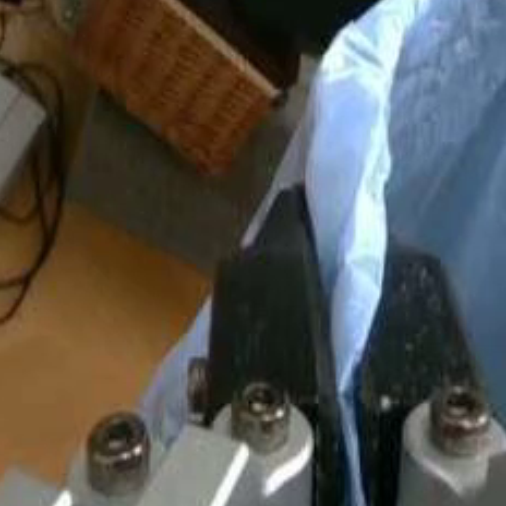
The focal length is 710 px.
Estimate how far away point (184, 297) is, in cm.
116.8
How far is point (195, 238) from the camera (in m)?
1.191
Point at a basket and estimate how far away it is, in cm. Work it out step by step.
Pixel: (147, 49)
Opposite edges: (120, 104), (199, 19)
Apparent span = sqrt((199 - 120)^2 + (104 - 19)^2) = 116 px
Real span: about 17.5 cm
Depth = focal length * real span / apparent span = 710 * 17.5 / 116 = 107.1 cm
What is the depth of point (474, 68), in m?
0.177
